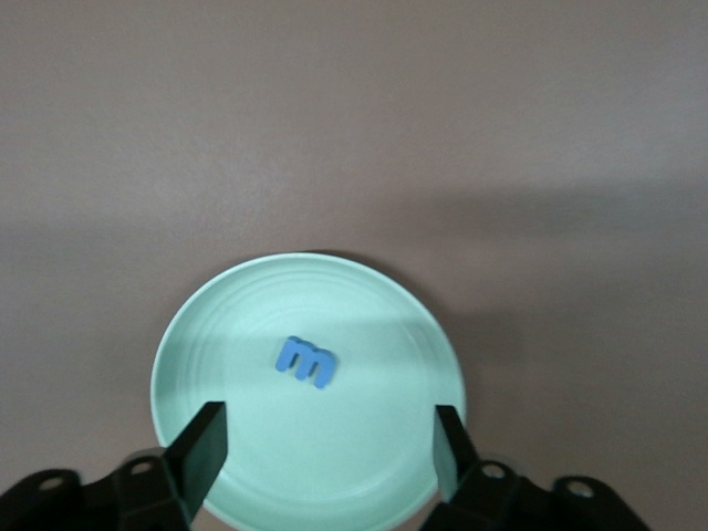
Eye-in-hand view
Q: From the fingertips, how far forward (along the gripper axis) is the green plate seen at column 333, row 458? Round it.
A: Approx. 13 cm.
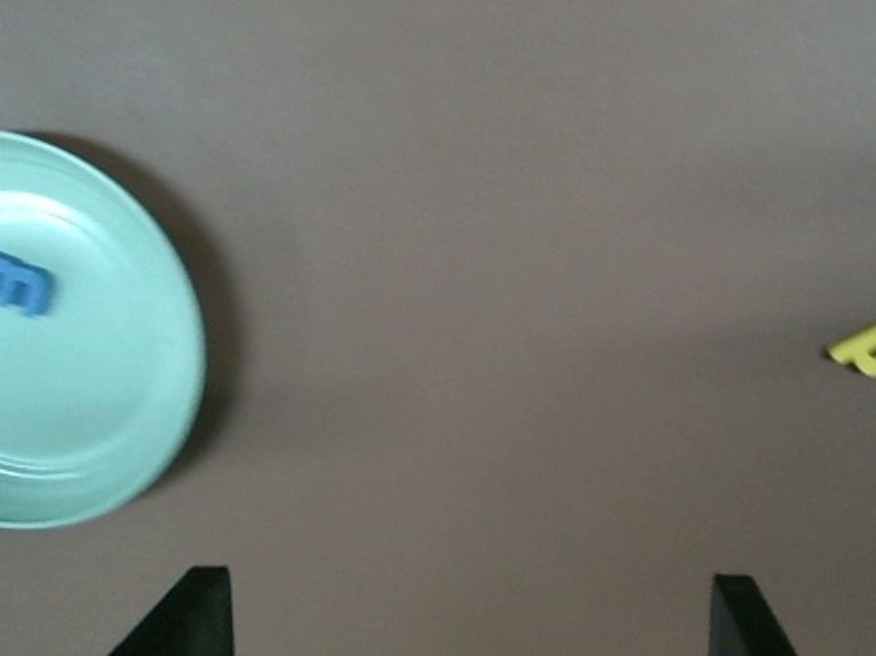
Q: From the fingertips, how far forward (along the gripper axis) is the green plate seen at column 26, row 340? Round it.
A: Approx. 25 cm.
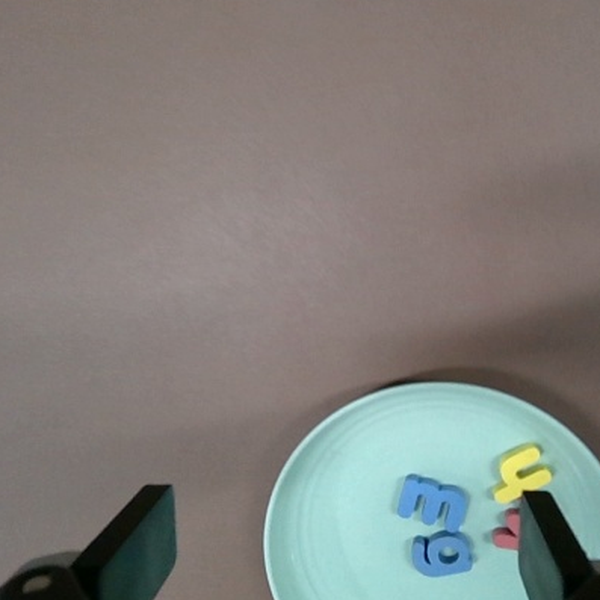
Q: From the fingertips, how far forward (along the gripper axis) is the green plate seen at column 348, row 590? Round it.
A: Approx. 17 cm.
